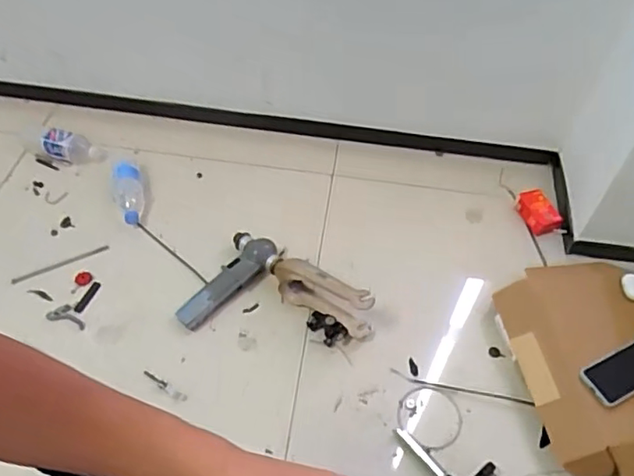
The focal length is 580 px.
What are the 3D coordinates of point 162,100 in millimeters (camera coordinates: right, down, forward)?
(-410, -365, 1546)

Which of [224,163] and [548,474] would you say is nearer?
[548,474]

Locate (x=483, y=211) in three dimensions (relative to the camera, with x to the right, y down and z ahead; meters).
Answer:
(0.415, -0.067, 1.450)

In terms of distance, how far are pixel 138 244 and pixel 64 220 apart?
0.621ft

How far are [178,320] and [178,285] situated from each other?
10.2 cm

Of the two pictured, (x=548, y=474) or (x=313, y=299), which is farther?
(x=313, y=299)

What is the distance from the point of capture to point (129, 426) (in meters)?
0.378

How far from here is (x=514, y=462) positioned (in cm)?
104.1

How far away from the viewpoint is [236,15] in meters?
1.349

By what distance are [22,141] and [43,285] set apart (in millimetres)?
457

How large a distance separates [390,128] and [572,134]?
19.30 inches

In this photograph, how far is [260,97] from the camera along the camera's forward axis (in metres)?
1.531

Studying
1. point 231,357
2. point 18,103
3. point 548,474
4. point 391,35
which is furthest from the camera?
point 18,103

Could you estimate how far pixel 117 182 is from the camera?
53.90 inches

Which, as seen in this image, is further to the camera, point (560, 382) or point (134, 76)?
point (134, 76)

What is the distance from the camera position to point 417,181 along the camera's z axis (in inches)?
59.06

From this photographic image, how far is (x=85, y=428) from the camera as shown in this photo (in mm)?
373

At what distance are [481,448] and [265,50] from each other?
1022mm

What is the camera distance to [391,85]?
153.1 centimetres

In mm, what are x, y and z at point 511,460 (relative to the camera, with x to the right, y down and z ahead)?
(349, 398, 1042)

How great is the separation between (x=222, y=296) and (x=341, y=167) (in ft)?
1.649

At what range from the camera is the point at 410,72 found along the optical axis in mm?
1478

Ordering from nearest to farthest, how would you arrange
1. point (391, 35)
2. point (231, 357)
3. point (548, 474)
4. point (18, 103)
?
1. point (548, 474)
2. point (231, 357)
3. point (391, 35)
4. point (18, 103)
